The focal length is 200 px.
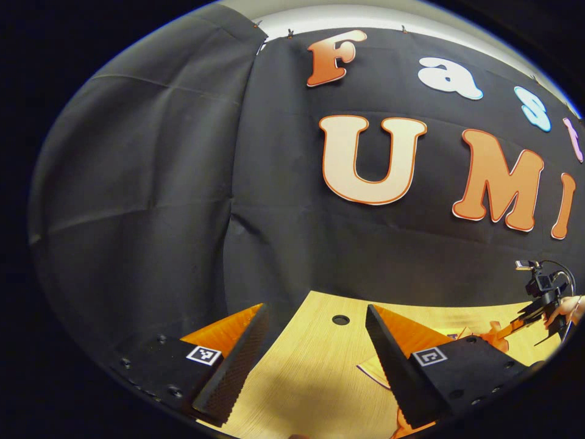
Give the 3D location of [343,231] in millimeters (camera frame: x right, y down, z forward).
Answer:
(168, 47, 627)

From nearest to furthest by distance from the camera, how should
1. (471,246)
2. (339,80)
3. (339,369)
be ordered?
(339,369) → (471,246) → (339,80)

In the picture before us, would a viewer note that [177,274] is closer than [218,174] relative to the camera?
Yes

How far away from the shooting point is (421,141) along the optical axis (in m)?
0.42

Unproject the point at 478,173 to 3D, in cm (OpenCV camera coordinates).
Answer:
(51.0, -15.5, 34.4)

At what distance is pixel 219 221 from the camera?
2.105ft

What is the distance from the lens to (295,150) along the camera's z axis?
623 mm

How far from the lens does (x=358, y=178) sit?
0.56m

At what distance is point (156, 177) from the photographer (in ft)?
1.41

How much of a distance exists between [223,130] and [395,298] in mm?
894

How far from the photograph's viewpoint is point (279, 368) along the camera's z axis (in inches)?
12.57

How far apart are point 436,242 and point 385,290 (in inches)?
10.37

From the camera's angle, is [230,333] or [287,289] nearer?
[230,333]

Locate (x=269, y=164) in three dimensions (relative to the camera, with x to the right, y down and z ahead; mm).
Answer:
(-81, -209, 637)

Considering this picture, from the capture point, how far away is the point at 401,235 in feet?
1.73

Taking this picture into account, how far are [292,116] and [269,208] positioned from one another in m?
0.38

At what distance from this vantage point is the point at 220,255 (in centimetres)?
66.5

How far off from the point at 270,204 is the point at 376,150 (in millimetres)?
396

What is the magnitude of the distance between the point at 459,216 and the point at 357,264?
1.265 feet

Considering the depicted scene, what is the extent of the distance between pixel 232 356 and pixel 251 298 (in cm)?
70.1

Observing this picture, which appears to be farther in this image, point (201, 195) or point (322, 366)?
point (201, 195)

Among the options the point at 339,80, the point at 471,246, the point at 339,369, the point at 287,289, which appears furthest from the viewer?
the point at 287,289

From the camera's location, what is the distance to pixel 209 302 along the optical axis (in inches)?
24.04
